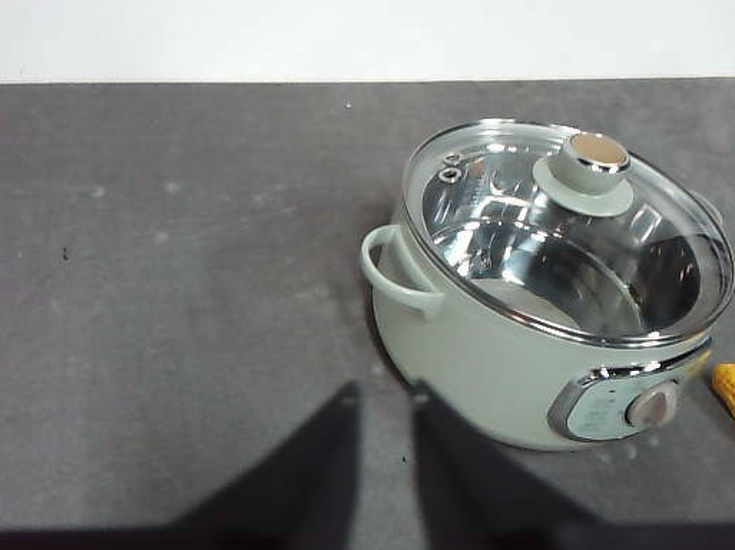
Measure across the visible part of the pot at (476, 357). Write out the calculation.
Actual span ≈ 22.5 cm
Opposite edges: (401, 193), (694, 376)
Apparent span = sqrt((694 - 401)^2 + (376 - 193)^2) = 345 px
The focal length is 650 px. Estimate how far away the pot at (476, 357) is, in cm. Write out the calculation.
Depth = focal length * actual span / apparent span = 650 * 22.5 / 345 = 42.4 cm
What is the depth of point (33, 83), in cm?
70.3
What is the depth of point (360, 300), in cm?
55.8
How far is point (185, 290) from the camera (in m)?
0.532
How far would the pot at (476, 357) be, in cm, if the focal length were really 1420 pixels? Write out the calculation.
Depth = focal length * actual span / apparent span = 1420 * 22.5 / 345 = 92.6 cm
